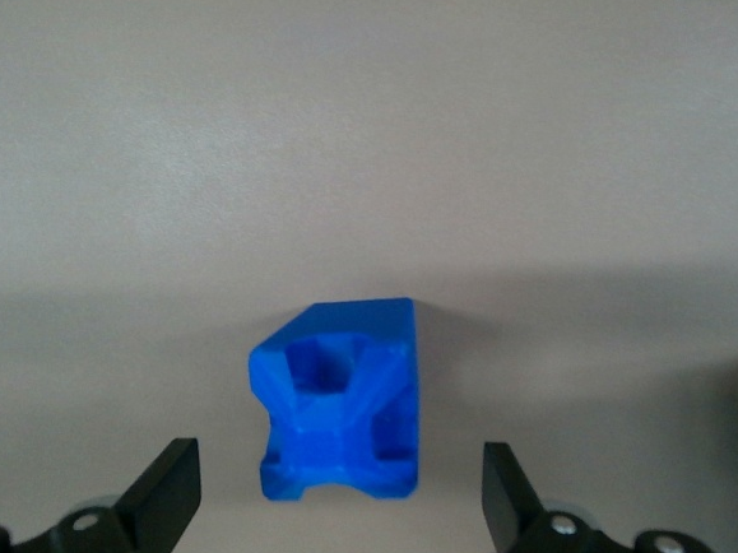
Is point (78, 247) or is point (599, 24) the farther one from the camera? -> point (78, 247)
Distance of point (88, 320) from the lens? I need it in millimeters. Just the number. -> 224
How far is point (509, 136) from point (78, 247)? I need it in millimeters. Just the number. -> 193
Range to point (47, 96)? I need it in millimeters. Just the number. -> 214
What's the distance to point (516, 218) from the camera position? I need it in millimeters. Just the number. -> 202
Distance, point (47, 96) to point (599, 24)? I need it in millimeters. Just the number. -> 233
